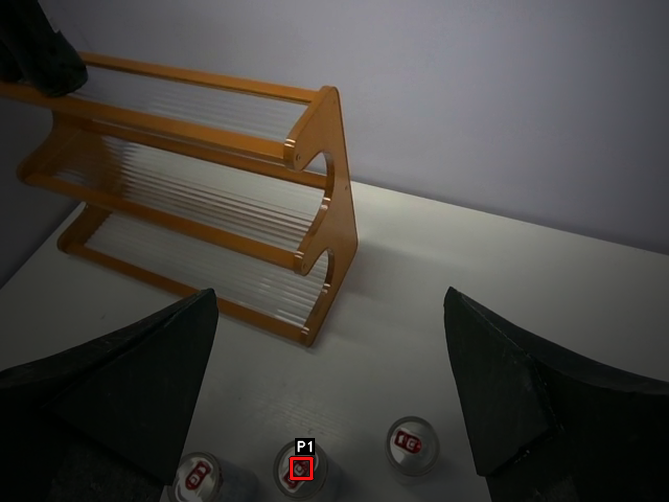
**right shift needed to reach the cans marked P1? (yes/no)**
no

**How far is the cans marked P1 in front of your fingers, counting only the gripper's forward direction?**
5 mm

